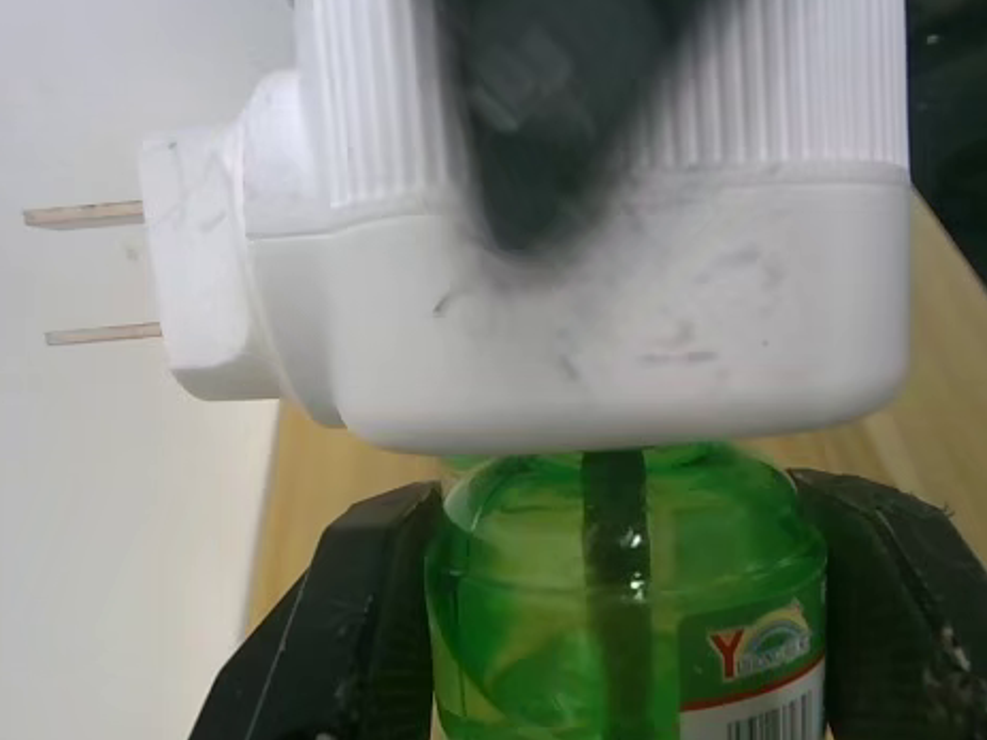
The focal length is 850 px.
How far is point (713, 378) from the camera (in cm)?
6.1
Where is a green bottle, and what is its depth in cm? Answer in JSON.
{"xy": [625, 598], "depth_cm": 7.4}
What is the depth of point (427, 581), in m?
0.09
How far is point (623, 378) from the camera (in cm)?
6.1
